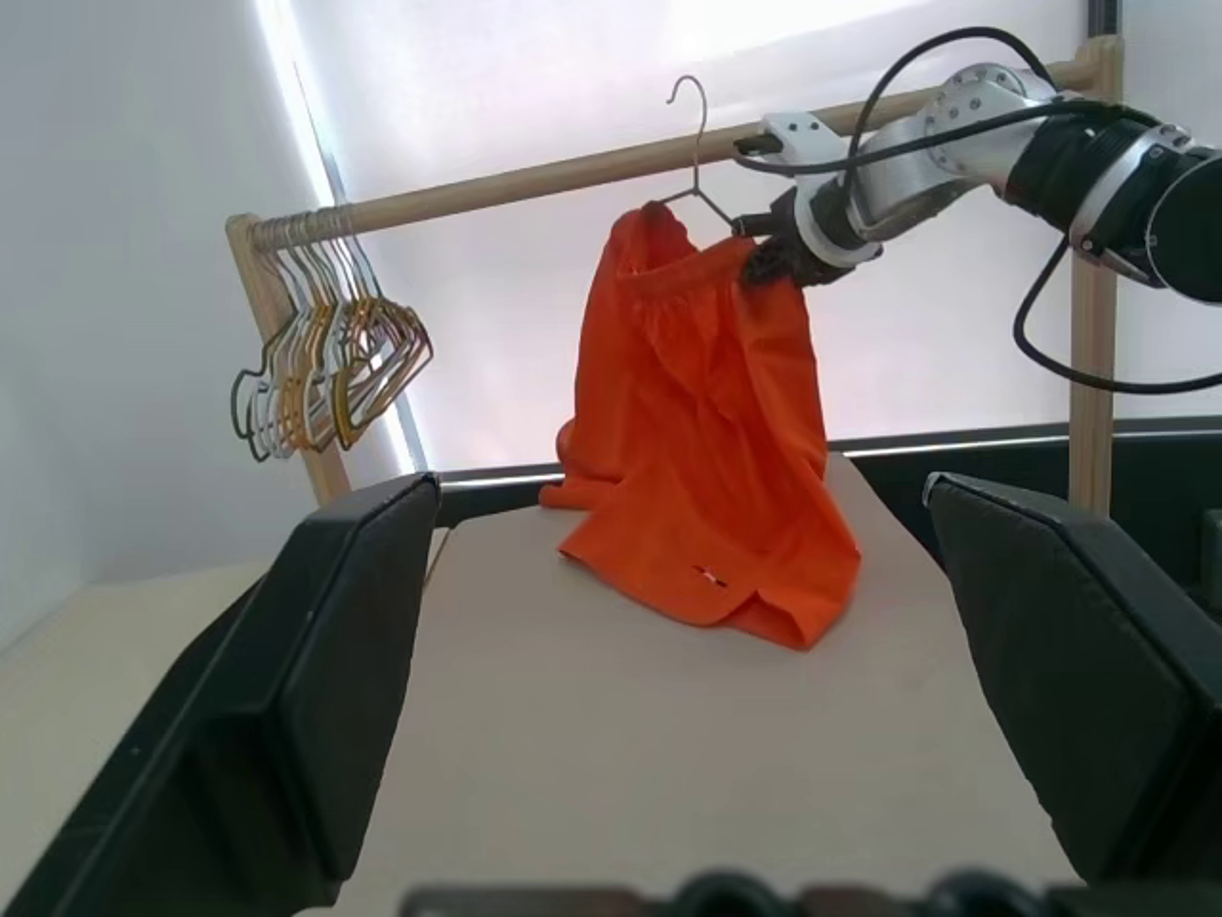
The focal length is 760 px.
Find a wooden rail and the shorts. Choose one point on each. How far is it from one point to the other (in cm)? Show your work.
Wooden rail: pixel (571, 172), depth ~ 67.7 cm
Shorts: pixel (697, 421), depth ~ 63.9 cm
Offset across the image ~ 25.1 cm
Depth offset = 67.7 - 63.9 = 3.8 cm
Distance = sqrt(offset across the image**2 + depth offset**2) = sqrt(25.1**2 + 3.8**2) = 25.4 cm
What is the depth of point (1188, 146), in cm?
34.3
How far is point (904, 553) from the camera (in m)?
0.539
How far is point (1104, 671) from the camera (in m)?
0.069
